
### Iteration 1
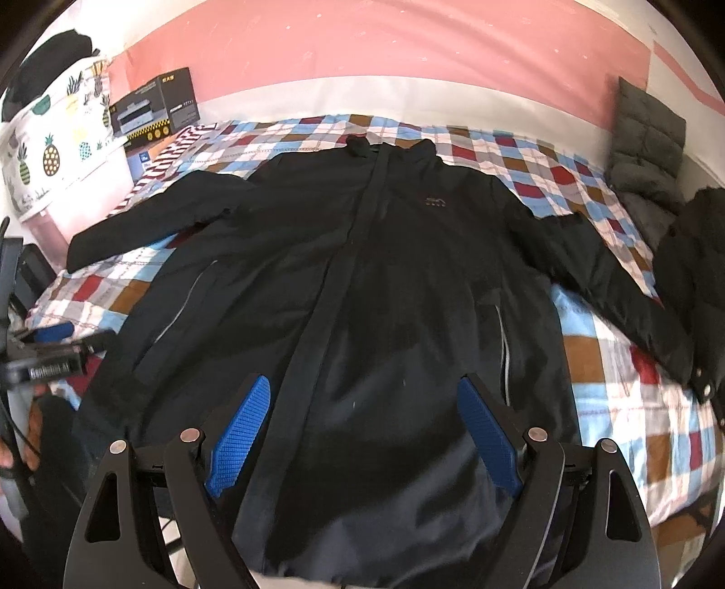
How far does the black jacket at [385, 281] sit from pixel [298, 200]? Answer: About 21.9 cm.
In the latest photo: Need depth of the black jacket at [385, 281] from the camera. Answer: About 28.3 cm.
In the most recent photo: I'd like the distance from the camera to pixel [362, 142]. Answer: About 49.2 cm.

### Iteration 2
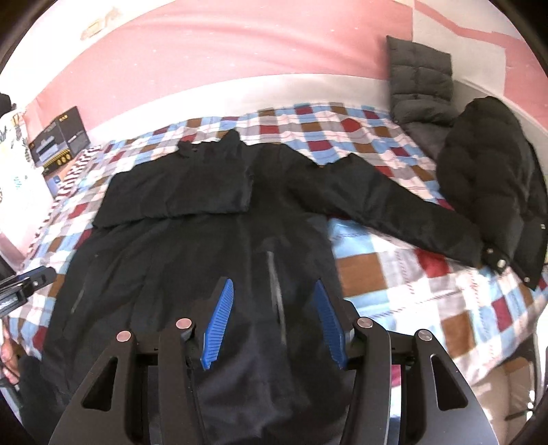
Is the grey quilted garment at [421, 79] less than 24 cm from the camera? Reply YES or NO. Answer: NO.
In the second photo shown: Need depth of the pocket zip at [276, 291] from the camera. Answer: About 26.1 cm.
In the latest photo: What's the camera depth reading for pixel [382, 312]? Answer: About 25.2 cm.
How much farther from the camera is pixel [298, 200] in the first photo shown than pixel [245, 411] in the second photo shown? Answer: 25.3 cm.
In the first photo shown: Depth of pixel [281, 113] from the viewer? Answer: About 76.9 cm.
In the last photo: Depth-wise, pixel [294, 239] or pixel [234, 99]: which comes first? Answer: Pixel [294, 239].
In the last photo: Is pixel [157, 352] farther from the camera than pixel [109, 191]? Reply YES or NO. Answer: NO.
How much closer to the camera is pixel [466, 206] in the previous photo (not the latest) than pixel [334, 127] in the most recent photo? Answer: 27.9 cm.
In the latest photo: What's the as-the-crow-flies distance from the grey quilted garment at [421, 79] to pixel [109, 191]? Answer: About 121.1 cm.
